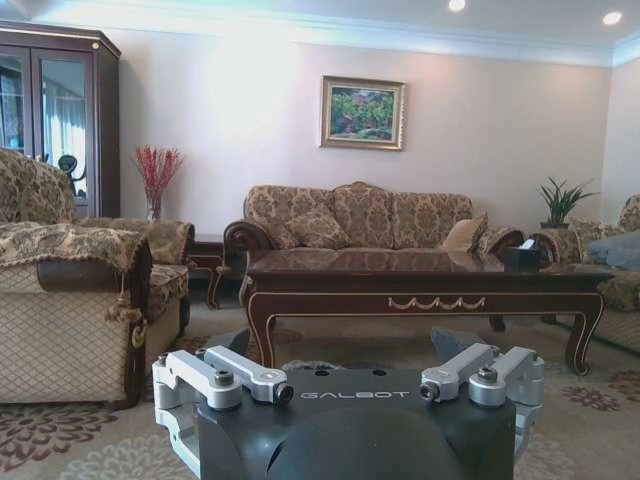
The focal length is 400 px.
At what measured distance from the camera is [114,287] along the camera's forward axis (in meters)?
1.278

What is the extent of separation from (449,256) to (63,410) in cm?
203.5

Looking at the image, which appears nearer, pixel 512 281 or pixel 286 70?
pixel 512 281

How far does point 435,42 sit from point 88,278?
3.667 m

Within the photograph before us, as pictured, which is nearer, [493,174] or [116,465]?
[116,465]

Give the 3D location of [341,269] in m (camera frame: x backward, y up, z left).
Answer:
(-1.674, -0.102, -0.086)

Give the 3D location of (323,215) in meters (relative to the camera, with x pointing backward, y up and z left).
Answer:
(-3.287, 0.250, -0.019)

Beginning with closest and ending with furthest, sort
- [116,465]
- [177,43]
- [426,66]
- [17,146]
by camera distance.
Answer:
[116,465]
[17,146]
[177,43]
[426,66]

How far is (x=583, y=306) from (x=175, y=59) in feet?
11.605

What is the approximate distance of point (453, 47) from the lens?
372.3 centimetres

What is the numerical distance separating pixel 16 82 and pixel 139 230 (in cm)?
196.6

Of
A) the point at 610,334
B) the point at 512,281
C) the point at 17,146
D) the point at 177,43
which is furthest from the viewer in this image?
the point at 177,43

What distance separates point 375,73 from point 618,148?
99.05 inches

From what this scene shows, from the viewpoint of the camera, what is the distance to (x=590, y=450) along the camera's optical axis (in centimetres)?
127.3

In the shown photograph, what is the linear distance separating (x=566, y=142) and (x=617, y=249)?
82.09 inches

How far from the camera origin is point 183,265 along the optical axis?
2091mm

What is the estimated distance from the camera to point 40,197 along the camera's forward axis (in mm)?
1765

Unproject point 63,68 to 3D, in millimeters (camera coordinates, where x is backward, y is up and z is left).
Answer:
(-2976, 1350, 1963)

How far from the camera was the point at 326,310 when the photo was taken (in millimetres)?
1680

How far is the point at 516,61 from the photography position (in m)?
3.817

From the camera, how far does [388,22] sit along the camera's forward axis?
3.583 m

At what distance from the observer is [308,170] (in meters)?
3.664

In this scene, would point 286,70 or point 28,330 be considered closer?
point 28,330
